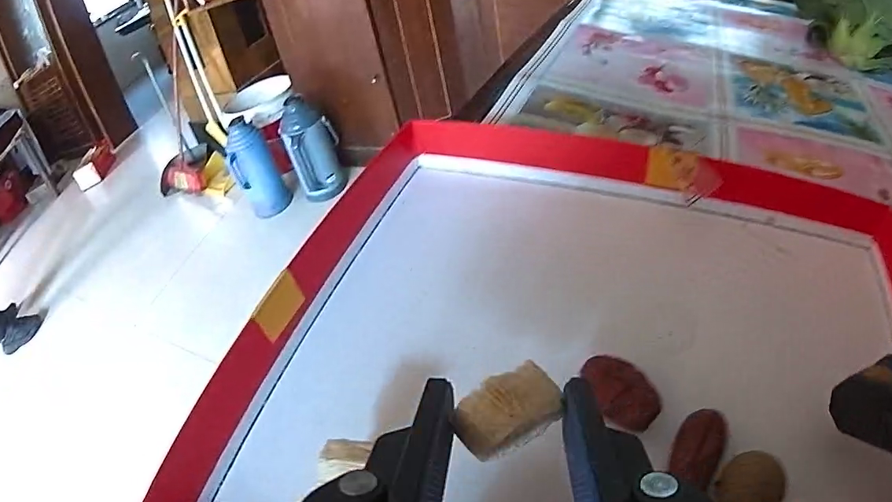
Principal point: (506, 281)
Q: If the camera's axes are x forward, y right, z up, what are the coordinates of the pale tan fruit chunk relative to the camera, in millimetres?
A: 105, 1, -31
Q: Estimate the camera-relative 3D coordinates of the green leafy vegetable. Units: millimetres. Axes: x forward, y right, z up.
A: 325, 339, 245
